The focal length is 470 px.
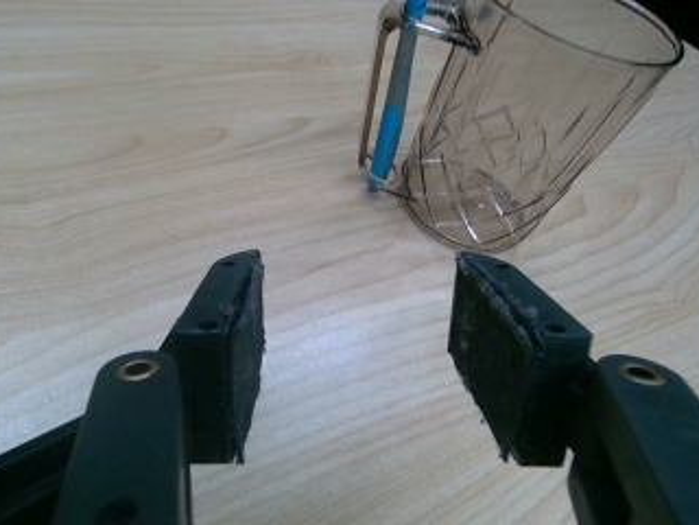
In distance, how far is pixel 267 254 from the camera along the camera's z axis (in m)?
0.198

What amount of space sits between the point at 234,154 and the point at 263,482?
153 millimetres

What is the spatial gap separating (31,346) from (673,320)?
0.275 metres

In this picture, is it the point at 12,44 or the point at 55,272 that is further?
the point at 12,44

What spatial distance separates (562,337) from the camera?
74 mm

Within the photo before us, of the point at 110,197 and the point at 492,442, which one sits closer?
the point at 492,442

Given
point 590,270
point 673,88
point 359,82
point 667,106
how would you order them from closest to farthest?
point 590,270
point 359,82
point 667,106
point 673,88

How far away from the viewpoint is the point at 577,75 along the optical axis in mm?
159

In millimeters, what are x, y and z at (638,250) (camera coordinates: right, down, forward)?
(154, -6, 265)

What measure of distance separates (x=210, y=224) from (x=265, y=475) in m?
0.105

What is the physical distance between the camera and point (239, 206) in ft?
0.690

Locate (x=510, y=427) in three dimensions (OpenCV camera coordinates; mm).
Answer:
(26, 27, 81)

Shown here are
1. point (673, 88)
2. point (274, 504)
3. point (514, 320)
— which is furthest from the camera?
point (673, 88)

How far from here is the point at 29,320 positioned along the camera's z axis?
0.153 metres

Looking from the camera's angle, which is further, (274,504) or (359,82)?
(359,82)

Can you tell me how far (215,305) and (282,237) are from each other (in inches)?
5.02

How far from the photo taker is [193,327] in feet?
0.241

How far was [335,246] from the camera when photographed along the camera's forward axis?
21.1 centimetres

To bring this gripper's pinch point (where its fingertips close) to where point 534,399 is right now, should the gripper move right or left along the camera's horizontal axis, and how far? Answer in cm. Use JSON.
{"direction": "right", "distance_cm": 2.7}

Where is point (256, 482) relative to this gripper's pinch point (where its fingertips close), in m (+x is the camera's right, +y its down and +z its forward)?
(-0.030, 0.061, 0.030)

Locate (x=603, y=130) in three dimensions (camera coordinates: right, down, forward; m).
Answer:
(0.091, -0.048, 0.178)

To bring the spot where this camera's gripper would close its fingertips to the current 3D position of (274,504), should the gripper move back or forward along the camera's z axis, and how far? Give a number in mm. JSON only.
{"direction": "forward", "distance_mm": 28}

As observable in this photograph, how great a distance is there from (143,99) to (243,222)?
0.320ft

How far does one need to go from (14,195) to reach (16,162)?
20 mm

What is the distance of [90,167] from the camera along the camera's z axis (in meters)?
0.201

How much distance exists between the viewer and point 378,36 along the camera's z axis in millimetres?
182

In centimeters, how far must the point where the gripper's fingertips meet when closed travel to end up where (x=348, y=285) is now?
8.6
